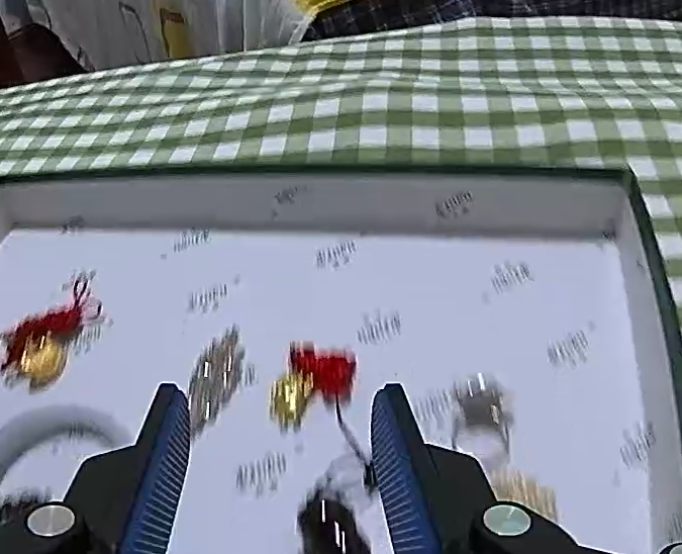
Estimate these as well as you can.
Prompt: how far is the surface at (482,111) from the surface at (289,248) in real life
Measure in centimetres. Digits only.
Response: 14.4

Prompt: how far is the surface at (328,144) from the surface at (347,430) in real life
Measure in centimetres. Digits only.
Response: 18.3

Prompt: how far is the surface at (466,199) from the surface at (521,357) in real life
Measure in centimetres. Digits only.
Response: 7.7

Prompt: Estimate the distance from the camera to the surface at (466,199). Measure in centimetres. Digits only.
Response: 26.6

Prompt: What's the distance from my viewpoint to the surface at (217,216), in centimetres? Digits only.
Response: 29.8

